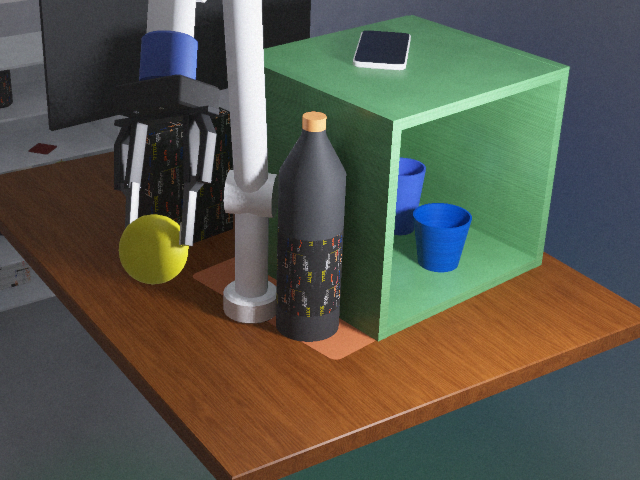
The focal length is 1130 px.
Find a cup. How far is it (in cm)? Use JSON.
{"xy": [437, 241], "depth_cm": 166.6}
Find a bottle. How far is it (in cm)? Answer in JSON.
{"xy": [310, 235], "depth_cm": 147.0}
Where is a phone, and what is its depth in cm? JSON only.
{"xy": [382, 50], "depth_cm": 162.7}
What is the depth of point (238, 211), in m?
1.515
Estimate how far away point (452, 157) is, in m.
1.822
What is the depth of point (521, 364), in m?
1.514
